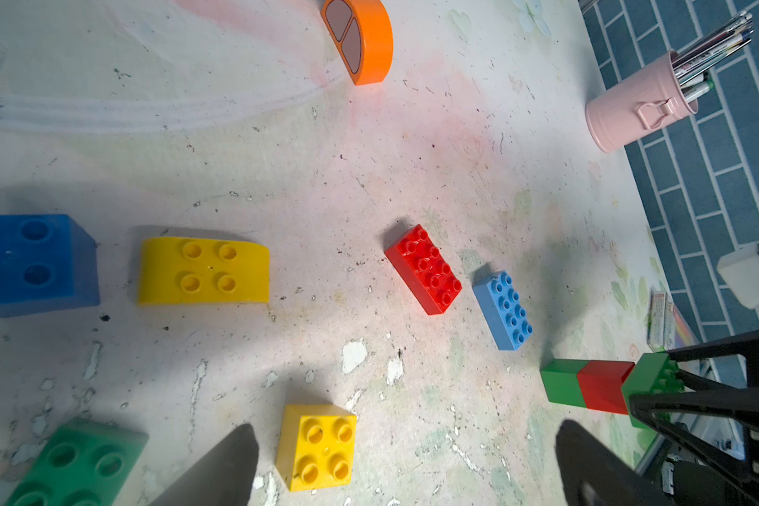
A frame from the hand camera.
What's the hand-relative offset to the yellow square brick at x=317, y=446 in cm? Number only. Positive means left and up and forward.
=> [4.5, -6.2, 3.4]
